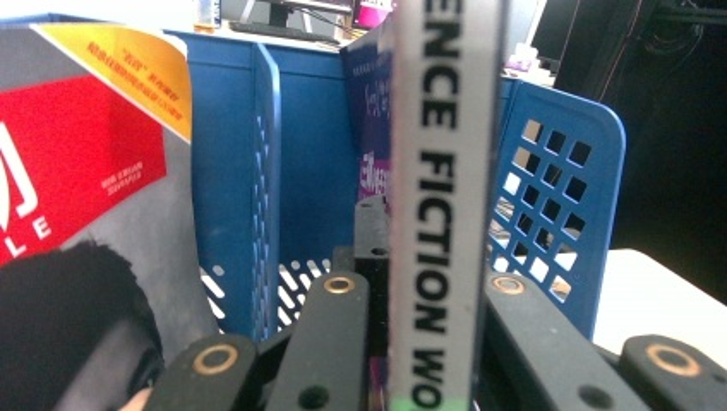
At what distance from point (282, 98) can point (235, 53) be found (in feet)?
0.101

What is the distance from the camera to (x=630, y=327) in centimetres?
46.5

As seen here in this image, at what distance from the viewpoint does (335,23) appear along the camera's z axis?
1.706 m

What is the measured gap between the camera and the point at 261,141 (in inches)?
6.37

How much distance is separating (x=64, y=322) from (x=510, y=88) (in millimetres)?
257

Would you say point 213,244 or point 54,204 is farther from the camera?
point 213,244

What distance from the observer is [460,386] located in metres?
0.052

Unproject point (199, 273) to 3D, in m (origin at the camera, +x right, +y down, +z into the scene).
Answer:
(-0.093, 0.039, 0.212)

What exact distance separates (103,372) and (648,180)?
1732 mm

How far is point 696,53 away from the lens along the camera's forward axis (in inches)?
47.92

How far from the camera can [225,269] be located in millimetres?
235

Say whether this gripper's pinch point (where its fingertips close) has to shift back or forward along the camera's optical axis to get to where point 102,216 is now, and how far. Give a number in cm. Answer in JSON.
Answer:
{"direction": "forward", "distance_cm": 2.4}

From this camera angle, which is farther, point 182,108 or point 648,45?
point 648,45

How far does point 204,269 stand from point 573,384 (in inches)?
8.76

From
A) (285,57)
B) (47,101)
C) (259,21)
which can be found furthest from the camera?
(259,21)

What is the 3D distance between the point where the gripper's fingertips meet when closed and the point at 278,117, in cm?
5.2

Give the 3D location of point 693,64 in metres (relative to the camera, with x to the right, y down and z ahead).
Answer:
(1.099, -0.468, 1.226)

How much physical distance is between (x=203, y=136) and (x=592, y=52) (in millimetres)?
1520

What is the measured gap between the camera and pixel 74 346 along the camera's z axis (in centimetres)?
12.4

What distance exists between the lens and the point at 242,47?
0.585ft

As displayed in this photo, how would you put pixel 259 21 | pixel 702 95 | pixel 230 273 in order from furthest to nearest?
pixel 259 21 → pixel 702 95 → pixel 230 273

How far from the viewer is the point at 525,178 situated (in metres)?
0.236

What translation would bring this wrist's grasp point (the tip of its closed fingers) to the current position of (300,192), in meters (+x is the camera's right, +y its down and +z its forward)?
(-0.048, -0.014, 0.114)

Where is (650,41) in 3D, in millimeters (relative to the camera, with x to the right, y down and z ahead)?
(983, -557, 1258)

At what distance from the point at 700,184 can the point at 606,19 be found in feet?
2.102

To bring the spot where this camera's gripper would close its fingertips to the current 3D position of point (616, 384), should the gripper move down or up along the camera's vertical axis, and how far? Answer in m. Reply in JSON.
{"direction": "down", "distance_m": 0.018}

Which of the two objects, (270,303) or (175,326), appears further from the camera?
(175,326)
